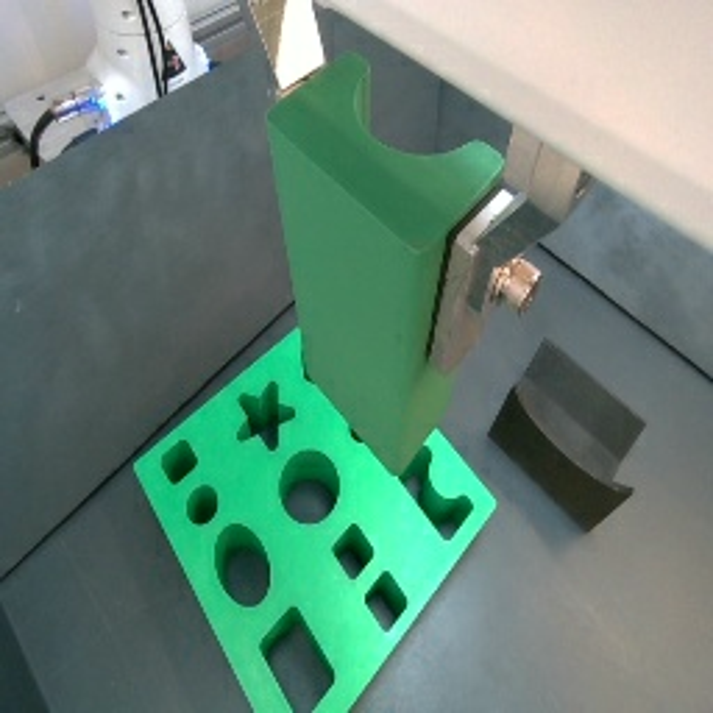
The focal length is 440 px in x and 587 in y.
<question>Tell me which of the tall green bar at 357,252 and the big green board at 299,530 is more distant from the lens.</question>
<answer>the big green board</answer>
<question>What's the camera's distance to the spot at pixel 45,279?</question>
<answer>31.5 cm</answer>
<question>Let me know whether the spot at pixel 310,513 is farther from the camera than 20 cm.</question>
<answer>yes</answer>
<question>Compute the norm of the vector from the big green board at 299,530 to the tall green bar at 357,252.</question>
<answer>27.3 cm</answer>
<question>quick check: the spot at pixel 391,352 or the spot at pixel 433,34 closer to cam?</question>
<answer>the spot at pixel 433,34</answer>
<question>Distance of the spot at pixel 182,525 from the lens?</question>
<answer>35.2 cm</answer>
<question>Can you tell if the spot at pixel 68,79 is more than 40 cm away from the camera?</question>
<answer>yes</answer>
